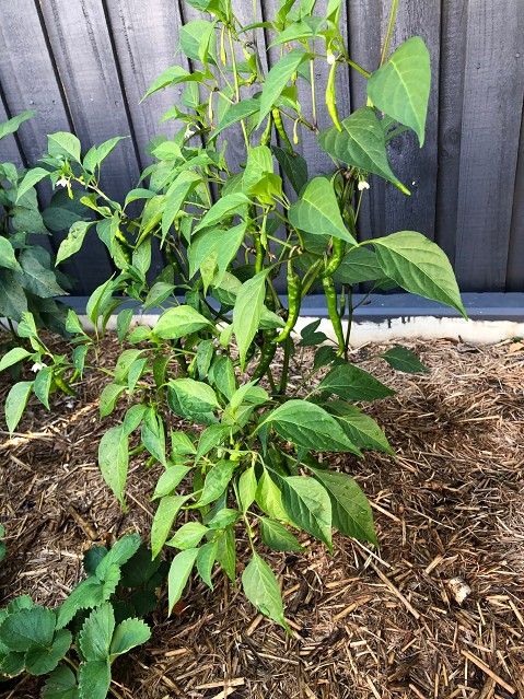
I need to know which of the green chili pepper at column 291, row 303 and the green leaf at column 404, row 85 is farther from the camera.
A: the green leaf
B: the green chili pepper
B: the green chili pepper

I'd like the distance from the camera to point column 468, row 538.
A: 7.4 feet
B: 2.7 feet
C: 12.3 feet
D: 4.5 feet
D: 4.5 feet

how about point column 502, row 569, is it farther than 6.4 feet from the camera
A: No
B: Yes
A: No

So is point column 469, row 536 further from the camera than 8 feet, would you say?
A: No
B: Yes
A: No

